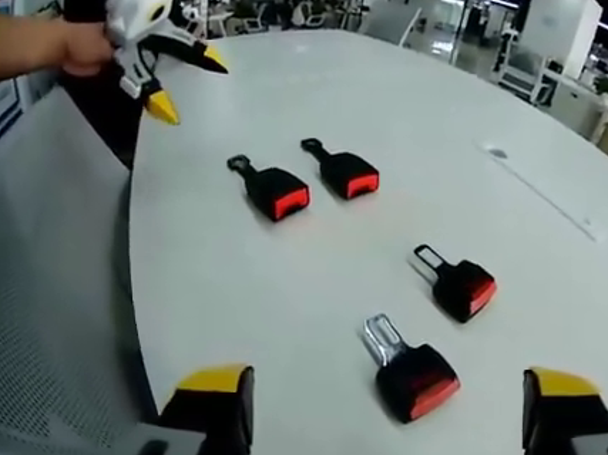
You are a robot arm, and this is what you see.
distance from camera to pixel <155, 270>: 28.5 cm
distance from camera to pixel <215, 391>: 8.8 cm
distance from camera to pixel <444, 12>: 418.3 cm
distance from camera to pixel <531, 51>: 195.2 cm
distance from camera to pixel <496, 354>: 20.5 cm
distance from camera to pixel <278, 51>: 99.6 cm
